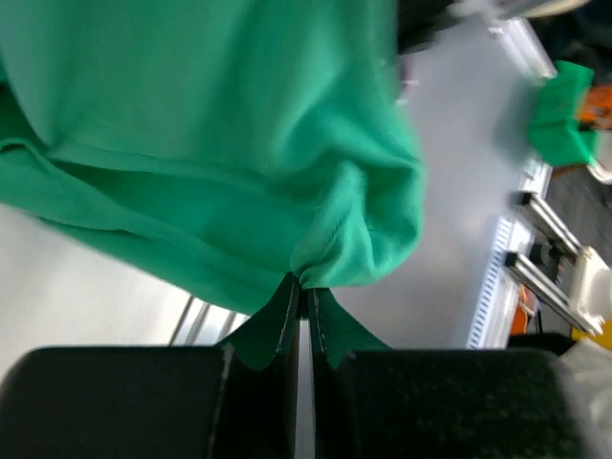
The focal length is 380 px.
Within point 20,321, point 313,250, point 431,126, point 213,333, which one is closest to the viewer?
point 313,250

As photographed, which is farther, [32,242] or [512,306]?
[512,306]

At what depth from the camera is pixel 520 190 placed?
0.711 metres

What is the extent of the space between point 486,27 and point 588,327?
0.639 metres

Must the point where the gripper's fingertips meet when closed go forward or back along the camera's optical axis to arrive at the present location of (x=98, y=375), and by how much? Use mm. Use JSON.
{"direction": "back", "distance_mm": 117}

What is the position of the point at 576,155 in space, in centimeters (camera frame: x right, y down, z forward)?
(50.9, -15.2, 70.3)

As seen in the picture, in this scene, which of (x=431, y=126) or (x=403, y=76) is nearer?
(x=403, y=76)

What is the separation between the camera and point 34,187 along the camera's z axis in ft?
0.775

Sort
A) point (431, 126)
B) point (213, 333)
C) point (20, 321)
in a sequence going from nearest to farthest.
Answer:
point (20, 321), point (213, 333), point (431, 126)

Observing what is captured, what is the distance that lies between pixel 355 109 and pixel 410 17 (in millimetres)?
249

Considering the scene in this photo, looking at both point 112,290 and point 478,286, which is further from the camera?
point 478,286

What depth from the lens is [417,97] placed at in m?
0.538

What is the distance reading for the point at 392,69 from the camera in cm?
50.5

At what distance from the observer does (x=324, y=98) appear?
0.165 meters

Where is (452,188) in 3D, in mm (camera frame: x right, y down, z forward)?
(229, -74, 590)

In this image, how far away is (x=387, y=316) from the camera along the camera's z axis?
1.679 feet

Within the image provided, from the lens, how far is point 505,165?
0.679 meters

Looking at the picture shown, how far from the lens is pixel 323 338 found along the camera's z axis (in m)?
0.082

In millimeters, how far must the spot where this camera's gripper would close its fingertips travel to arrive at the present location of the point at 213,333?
252

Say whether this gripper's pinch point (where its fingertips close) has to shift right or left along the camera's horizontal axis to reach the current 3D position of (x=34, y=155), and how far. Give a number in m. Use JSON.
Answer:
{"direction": "left", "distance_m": 0.167}

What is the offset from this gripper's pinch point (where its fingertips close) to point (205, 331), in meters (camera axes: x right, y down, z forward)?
(-0.099, 0.076, 0.216)

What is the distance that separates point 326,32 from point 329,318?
122 millimetres

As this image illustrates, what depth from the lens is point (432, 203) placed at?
563 mm

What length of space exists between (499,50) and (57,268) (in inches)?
29.28

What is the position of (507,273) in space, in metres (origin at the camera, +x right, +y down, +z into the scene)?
(0.369, 0.071, 0.690)

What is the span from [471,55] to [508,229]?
310 mm
